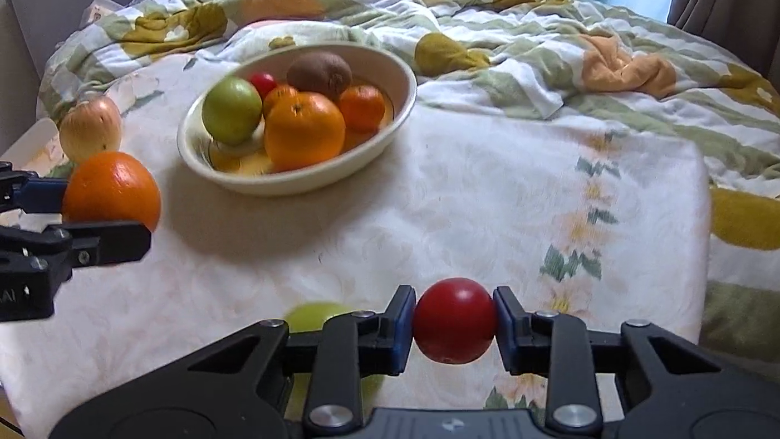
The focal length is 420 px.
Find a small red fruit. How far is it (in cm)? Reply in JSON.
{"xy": [454, 320], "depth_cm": 11.7}
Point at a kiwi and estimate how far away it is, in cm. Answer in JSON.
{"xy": [320, 72], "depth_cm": 30.8}
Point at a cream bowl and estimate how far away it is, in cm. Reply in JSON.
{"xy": [390, 128], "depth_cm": 26.8}
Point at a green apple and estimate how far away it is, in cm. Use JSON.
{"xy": [231, 108], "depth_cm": 27.1}
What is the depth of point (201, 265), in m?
0.227
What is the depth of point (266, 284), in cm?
22.1
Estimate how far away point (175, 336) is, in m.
0.191
